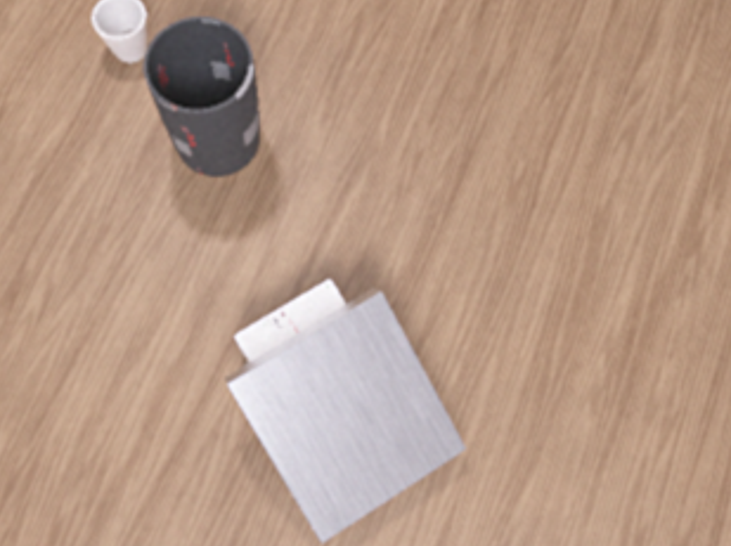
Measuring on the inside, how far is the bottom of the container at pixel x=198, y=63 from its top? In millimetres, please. approximately 124 mm
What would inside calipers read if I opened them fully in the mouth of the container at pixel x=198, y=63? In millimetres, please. approximately 79 mm
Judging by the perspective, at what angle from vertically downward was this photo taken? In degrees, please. approximately 18 degrees
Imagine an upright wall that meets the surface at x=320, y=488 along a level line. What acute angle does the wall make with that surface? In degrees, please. approximately 63 degrees
